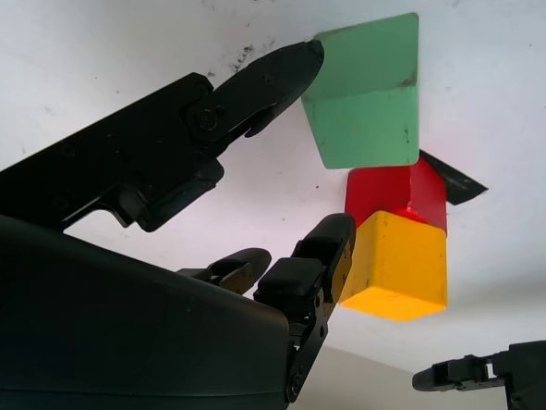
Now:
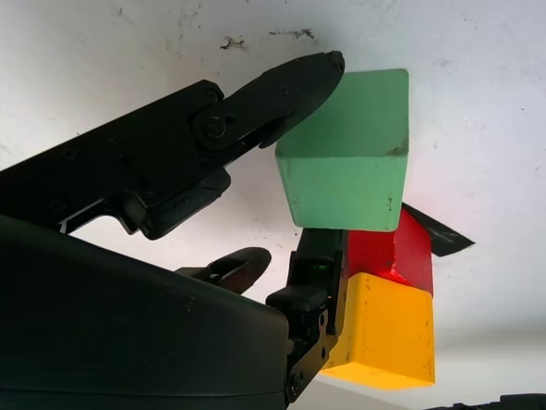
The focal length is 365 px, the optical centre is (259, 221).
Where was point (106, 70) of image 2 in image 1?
[147, 30]
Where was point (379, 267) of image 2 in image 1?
[396, 205]
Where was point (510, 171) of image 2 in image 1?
[518, 111]
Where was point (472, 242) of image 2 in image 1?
[485, 188]
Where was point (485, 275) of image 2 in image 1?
[498, 223]
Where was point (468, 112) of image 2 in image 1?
[477, 52]
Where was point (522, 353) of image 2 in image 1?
[537, 308]
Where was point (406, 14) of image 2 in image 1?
out of view
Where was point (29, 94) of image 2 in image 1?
[75, 58]
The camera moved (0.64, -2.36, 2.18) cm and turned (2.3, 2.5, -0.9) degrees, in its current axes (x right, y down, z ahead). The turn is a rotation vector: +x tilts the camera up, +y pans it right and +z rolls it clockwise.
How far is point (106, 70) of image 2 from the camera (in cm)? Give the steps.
Same point in image 1: (147, 30)
Lens distortion: small
With the camera's turn undone = (147, 30) rotated by (-2.3, -2.5, 0.9) degrees = (135, 44)
Parallax in x = 135 − 106 = 29 px
Pixels from centre = 135 − 259 = -124 px
Depth = (focal length × move right − pixels from centre × move ahead) / parallax = (365 × 0.64 − (-124) × 2.18) / 29 = (233.6 − (-270.32)) / 29 = 503.92 / 29 = 17.4 cm
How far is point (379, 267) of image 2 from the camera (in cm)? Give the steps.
Same point in image 1: (396, 205)
Lens distortion: small
With the camera's turn undone = (396, 205) rotated by (-2.3, -2.5, 0.9) degrees = (378, 222)
Parallax in y = 222 − 267 = -45 px
Pixels from centre = 222 − 221 = 1 px
Depth = (focal length × move down − pixels from centre × move ahead) / parallax = (365 × (-2.36) − 1 × 2.18) / (-45) = (-861.4 − 2.18) / (-45) = -863.58 / (-45) = 19.2 cm
